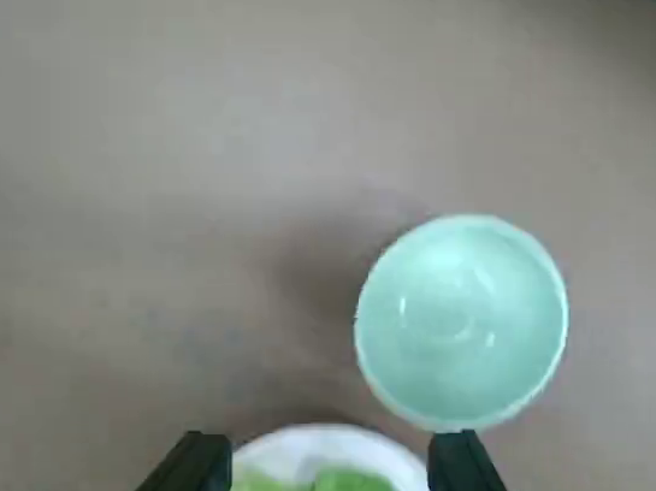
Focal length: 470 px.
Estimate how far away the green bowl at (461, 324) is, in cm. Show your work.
True span ~ 12.2 cm
Opposite edges: (355, 323), (567, 323)
Apparent span = 567 - 355 = 212 px
Distance from the camera = focal length * true span / apparent span = 470 * 12.2 / 212 = 27.0 cm
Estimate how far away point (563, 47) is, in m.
0.285
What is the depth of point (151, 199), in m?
0.284
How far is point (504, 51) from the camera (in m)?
0.283
